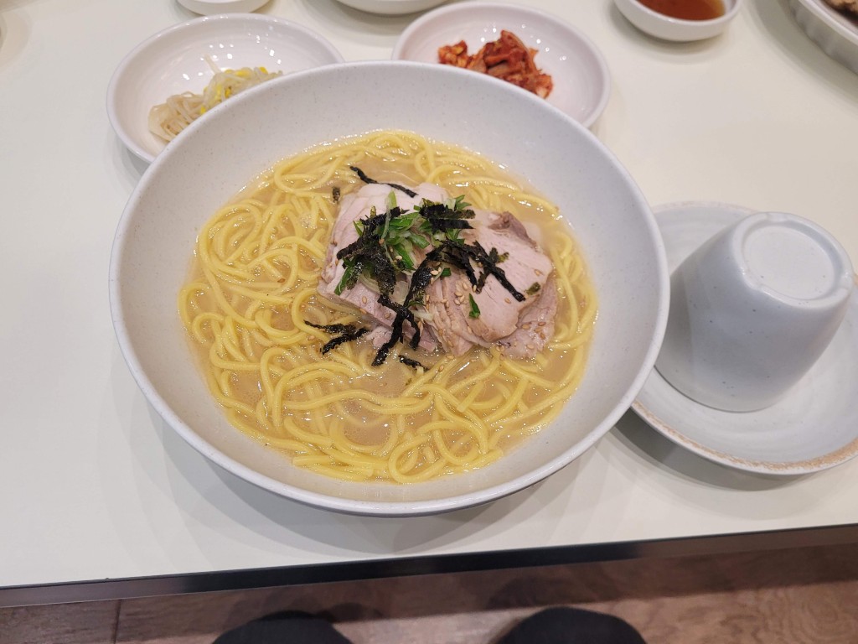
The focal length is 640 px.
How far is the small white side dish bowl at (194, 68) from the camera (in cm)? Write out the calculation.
Opposite edges: (120, 141), (320, 35)
Actual size ≈ 13.2 cm
Size in the image = √((320 - 120)² + (141 - 35)²) = 226 px
Depth = focal length · actual size / size in the image = 640 · 13.2 / 226 = 37.4 cm
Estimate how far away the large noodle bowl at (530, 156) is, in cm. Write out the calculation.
Opposite edges: (110, 287), (669, 287)
Actual size ≈ 25.4 cm
Size in the image = 669 - 110 = 559 px
Depth = focal length · actual size / size in the image = 640 · 25.4 / 559 = 29.1 cm
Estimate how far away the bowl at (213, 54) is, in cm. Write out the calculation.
Opposite edges: (116, 135), (312, 31)
Actual size ≈ 12.9 cm
Size in the image = √((312 - 116)² + (135 - 31)²) = 222 px
Depth = focal length · actual size / size in the image = 640 · 12.9 / 222 = 37.2 cm
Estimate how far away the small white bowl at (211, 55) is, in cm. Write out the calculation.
Opposite edges: (118, 138), (316, 33)
Actual size ≈ 13.0 cm
Size in the image = √((316 - 118)² + (138 - 33)²) = 224 px
Depth = focal length · actual size / size in the image = 640 · 13.0 / 224 = 37.1 cm
